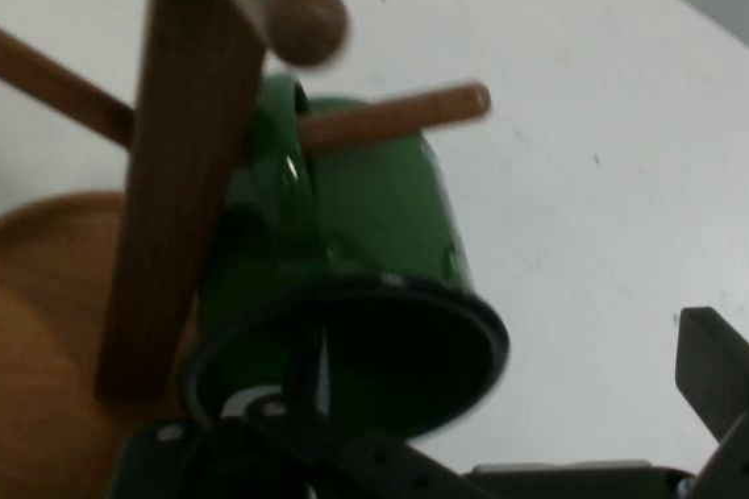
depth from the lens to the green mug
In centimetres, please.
Roughly 19.5 centimeters

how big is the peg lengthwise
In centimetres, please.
Roughly 4.4 centimeters

